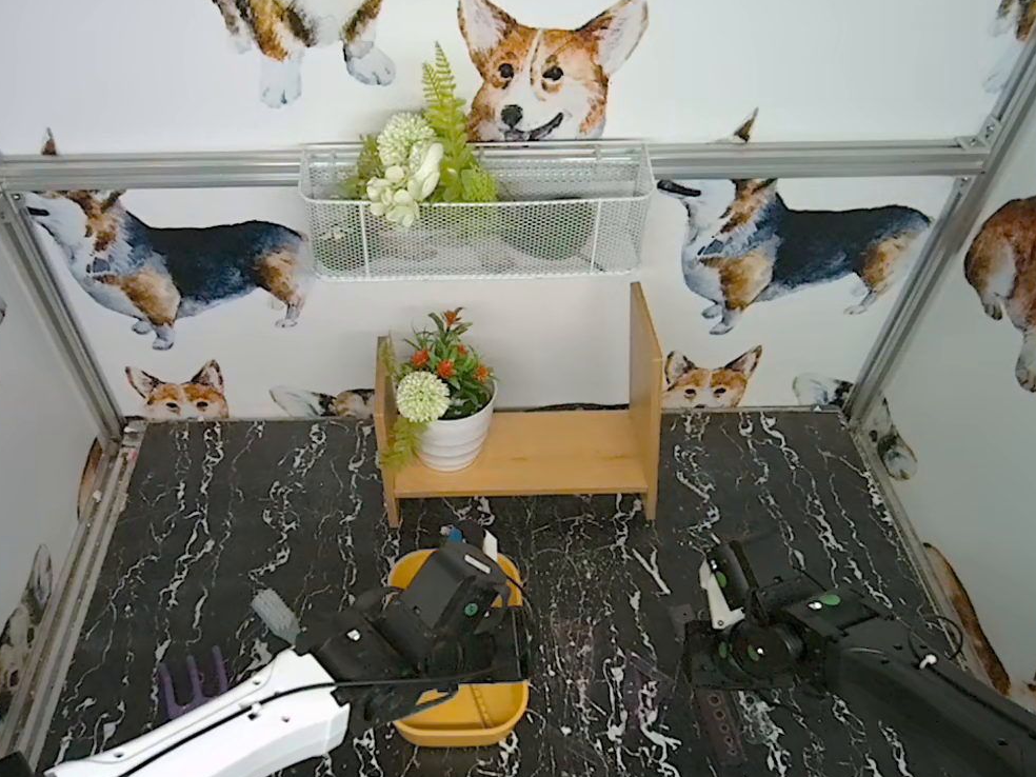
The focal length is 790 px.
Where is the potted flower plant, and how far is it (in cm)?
(443, 393), 94.9 cm
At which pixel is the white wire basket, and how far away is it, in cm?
(378, 210), 84.4 cm
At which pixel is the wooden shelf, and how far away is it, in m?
(526, 454), 1.091 m
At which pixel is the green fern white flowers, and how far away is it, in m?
(410, 162), 0.807 m
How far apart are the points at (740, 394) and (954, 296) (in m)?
0.318
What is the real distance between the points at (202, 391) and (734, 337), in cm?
82.2
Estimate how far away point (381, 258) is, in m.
0.902
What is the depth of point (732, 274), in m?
1.097
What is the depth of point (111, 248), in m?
1.037
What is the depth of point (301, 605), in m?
1.025
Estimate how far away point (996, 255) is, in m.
0.973
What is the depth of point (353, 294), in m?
1.111
